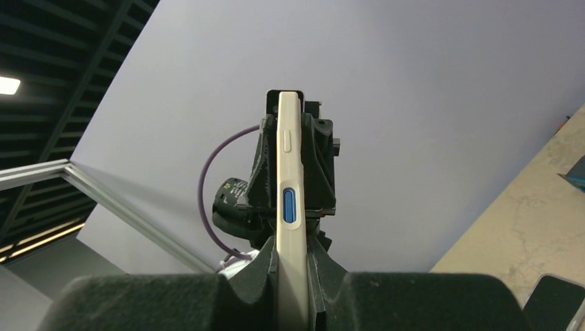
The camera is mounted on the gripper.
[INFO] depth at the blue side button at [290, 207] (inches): 4
